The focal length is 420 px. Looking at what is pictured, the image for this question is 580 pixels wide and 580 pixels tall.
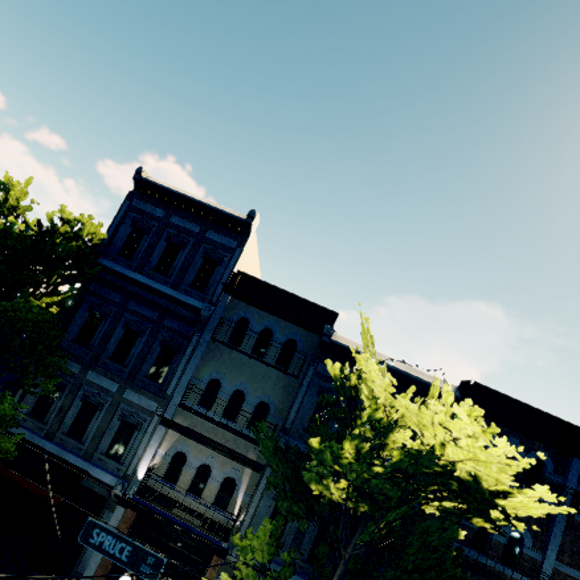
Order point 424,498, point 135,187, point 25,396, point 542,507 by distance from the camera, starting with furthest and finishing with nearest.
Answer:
point 135,187 → point 25,396 → point 424,498 → point 542,507

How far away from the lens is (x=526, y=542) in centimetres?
1447

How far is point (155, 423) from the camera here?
14.7 m

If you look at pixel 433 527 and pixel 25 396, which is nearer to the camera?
pixel 433 527

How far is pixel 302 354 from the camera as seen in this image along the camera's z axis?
14.4 meters

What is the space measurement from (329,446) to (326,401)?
1469mm

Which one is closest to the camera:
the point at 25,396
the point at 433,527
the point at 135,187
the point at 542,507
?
the point at 542,507

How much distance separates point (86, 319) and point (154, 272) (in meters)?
3.25

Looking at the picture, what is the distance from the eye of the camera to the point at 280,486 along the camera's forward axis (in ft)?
34.7

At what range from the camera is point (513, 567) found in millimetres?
14435

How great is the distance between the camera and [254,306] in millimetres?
16010

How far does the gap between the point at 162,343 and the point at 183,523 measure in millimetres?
6264

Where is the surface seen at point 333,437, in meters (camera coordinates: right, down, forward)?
(1.24, 4.50, 12.93)

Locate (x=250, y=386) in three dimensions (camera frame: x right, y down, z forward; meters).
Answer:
(-1.49, 3.54, 15.36)

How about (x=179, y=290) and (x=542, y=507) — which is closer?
(x=542, y=507)

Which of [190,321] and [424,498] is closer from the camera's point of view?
[424,498]

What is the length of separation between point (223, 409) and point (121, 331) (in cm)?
498

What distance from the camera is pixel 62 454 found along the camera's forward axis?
14077 mm

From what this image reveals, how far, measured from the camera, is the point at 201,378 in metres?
15.3

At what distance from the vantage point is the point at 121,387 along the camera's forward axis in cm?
1489

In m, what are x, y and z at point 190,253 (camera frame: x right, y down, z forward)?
(-3.96, -1.38, 16.23)

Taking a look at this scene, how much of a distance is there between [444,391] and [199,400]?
27.3 feet

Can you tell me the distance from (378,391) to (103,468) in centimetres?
1082
